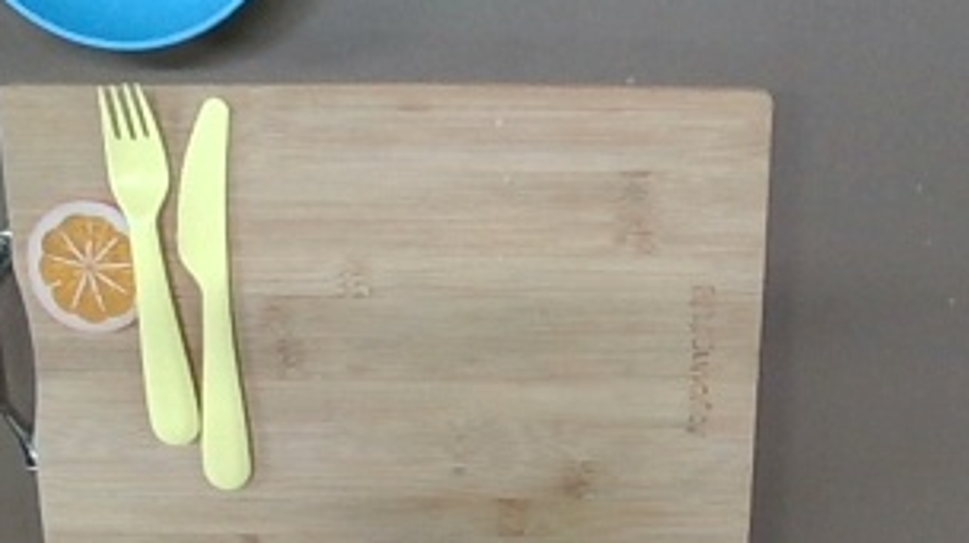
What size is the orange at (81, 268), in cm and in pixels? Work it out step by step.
Real span: about 5.5 cm
Endpoints: (81, 201), (81, 328)
Span in the image = 328 - 201 = 127 px
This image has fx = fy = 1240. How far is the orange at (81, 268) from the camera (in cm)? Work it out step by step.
Depth = focal length * real span / span in the image = 1240 * 5.5 / 127 = 53.7 cm
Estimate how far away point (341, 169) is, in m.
0.524
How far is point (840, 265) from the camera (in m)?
0.548
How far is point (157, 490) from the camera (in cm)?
56.4
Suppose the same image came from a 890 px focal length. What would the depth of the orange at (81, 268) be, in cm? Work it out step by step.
Depth = focal length * real span / span in the image = 890 * 5.5 / 127 = 38.5 cm
